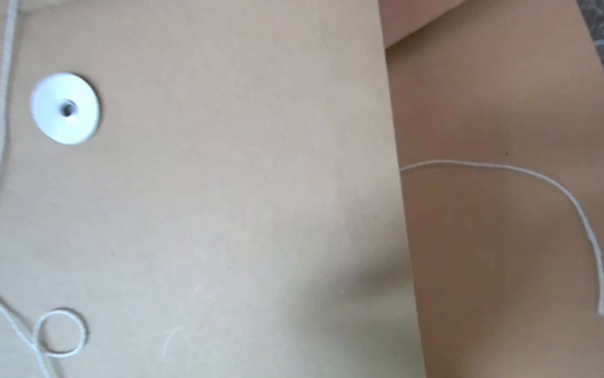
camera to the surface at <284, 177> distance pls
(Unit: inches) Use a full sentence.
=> Looking through the camera, the surface at <284, 177> is about 4.6 in away.
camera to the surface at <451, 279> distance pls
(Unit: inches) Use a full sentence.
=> Looking through the camera, the surface at <451, 279> is about 6.2 in away.
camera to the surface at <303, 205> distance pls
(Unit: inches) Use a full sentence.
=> Looking through the camera, the surface at <303, 205> is about 4.5 in away.
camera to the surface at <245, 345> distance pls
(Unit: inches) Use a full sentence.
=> Looking through the camera, the surface at <245, 345> is about 4.8 in away.
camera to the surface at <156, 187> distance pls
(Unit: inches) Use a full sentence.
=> Looking through the camera, the surface at <156, 187> is about 5.4 in away.
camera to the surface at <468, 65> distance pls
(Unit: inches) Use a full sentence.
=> Looking through the camera, the surface at <468, 65> is about 6.9 in away.
